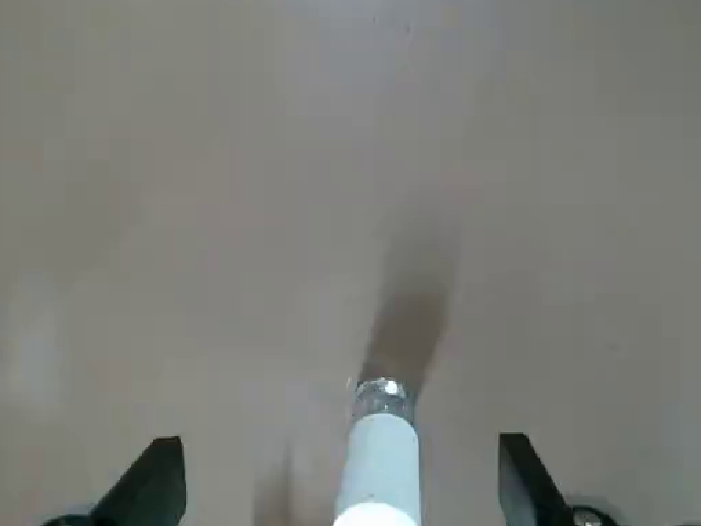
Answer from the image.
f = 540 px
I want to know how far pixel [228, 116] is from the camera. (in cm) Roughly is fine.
46 cm.
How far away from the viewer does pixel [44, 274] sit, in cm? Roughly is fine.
It's about 51 cm away.
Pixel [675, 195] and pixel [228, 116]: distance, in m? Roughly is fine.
Around 0.39 m.
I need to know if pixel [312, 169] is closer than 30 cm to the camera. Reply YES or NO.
NO
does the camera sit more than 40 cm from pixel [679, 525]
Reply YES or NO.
YES
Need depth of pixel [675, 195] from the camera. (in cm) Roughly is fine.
It's 44 cm away.
